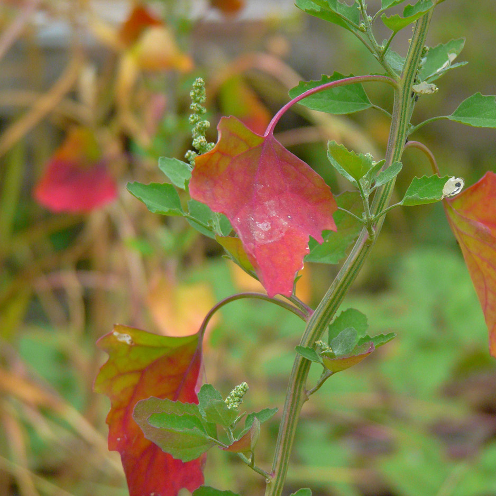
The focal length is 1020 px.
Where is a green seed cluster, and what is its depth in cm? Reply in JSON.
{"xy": [198, 121], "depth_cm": 32.9}
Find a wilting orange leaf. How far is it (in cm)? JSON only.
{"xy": [135, 385], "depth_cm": 34.1}
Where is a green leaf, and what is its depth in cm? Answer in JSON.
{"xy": [490, 112], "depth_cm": 32.0}
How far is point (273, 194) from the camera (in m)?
0.294
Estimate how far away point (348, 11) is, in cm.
31.2
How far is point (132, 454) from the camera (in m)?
0.336
